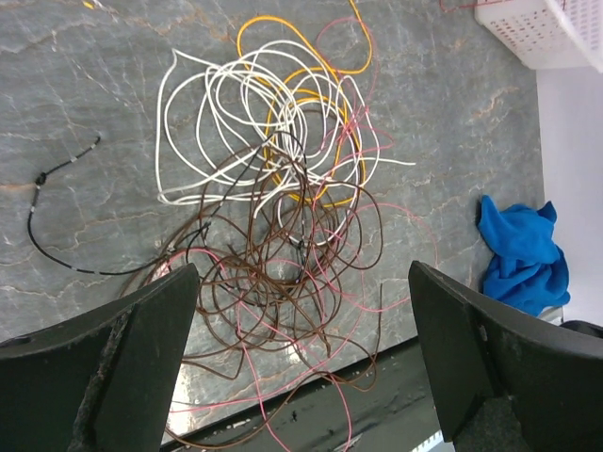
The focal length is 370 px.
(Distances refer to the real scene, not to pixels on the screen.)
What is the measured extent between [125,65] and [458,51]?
0.439 m

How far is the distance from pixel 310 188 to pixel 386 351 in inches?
7.92

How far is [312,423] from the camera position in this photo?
0.333 meters

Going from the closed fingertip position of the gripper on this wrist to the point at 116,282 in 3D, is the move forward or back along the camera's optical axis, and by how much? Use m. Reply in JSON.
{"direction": "forward", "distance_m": 0.090}

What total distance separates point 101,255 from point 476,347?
22.5cm

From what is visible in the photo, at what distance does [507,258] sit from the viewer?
53.2cm

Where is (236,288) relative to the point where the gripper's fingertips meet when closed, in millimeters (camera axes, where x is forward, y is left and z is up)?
(128, 51, -27)

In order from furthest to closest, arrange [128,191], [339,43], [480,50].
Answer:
[480,50], [339,43], [128,191]

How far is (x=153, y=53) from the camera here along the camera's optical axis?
256 mm

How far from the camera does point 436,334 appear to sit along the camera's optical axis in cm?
11.9

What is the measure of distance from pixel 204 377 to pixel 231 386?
0.081ft

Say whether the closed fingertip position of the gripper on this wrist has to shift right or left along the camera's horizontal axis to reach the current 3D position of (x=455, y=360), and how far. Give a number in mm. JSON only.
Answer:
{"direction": "right", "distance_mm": 44}

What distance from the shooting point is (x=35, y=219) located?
21.4 centimetres

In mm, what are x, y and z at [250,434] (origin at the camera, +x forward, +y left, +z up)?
(295, 46, -167)

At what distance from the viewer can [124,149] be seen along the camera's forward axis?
0.244 m

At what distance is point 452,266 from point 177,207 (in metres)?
0.362

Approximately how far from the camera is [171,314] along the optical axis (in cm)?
11.9

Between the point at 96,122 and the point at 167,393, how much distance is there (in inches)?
7.53

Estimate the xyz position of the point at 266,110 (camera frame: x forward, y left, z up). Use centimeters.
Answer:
(30.9, 3.4, 9.8)

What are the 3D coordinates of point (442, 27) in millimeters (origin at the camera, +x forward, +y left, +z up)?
(480, -178, 262)

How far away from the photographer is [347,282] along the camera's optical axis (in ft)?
1.195

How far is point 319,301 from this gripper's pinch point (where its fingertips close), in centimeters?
18.1

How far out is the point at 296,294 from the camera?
0.324 metres

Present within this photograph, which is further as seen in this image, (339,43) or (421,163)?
(421,163)

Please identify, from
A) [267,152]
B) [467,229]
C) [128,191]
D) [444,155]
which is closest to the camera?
[128,191]

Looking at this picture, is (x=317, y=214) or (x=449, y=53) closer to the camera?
(x=317, y=214)
